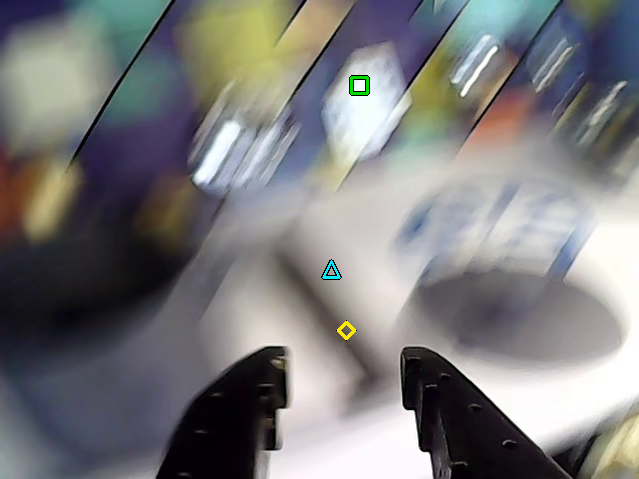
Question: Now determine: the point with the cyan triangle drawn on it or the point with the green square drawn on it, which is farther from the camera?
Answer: The point with the green square drawn on it

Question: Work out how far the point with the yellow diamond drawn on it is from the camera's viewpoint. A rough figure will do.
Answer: 279mm

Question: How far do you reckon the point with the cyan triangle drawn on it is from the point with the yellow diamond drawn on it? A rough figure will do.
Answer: 47mm

